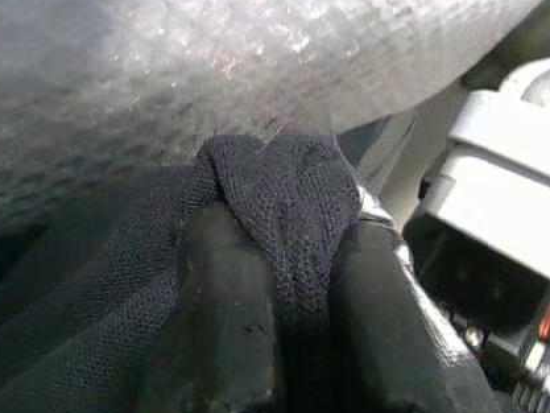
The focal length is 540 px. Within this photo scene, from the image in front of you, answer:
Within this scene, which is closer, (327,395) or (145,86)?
(327,395)

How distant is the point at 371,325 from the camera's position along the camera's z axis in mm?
64

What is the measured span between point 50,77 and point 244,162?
4.0 centimetres

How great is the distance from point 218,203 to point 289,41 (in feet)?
0.186

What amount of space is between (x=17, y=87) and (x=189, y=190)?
0.037 metres

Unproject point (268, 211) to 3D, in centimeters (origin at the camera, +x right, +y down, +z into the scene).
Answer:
(-0.1, 0.1, 8.3)

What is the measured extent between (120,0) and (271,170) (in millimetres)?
40

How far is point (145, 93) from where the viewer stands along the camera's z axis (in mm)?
115

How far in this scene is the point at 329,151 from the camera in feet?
0.330

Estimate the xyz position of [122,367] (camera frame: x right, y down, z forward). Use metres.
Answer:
(-0.024, 0.025, 0.084)

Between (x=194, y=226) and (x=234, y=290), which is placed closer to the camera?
(x=234, y=290)

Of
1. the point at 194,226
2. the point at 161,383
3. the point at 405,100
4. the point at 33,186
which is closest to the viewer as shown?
the point at 161,383

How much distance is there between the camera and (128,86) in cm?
11.0

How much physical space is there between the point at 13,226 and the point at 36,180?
0.068ft

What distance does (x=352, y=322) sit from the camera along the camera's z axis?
65mm

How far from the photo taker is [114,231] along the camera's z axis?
0.371 feet

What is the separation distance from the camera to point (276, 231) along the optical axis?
0.079 m

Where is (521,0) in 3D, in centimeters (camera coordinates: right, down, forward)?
(8.1, -6.8, 17.9)

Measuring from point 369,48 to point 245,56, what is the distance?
5.2cm

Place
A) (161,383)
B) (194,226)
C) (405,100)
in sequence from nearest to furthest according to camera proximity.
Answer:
(161,383), (194,226), (405,100)

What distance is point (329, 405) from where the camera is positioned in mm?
69

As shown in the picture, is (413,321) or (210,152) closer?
(413,321)

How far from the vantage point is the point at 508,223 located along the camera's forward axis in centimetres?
12.7
